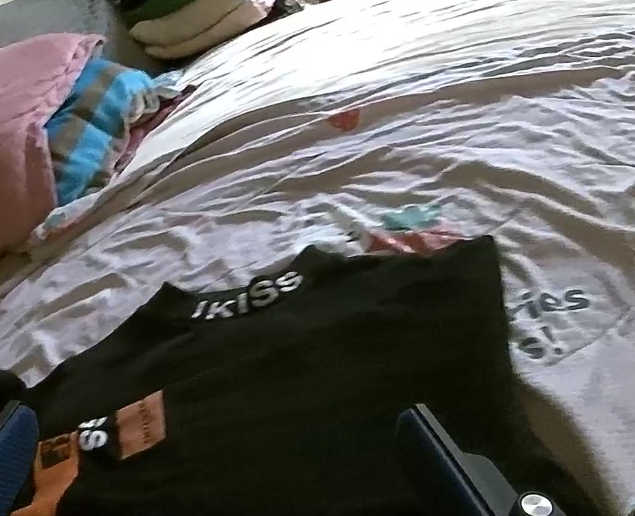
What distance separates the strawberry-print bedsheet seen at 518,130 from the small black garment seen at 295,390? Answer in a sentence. The estimated distance from the small black garment seen at 295,390 to the strawberry-print bedsheet seen at 518,130 is 0.321 m.
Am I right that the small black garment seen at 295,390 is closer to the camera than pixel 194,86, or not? yes
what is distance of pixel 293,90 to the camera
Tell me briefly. Looking through the camera, pixel 293,90 is about 0.778 m away.
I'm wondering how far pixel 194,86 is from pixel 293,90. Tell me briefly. distance from pixel 293,90 to pixel 194,86 is roughly 0.439 m
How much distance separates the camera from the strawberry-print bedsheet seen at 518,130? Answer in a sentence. The strawberry-print bedsheet seen at 518,130 sits 0.402 m from the camera.
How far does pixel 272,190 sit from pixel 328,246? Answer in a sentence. The segment joining pixel 328,246 and pixel 272,190 has a length of 0.142 m.
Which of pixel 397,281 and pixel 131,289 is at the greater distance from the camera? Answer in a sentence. Ranking pixel 397,281 and pixel 131,289 by depth, the farther comes out as pixel 131,289.
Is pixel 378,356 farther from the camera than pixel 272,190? no
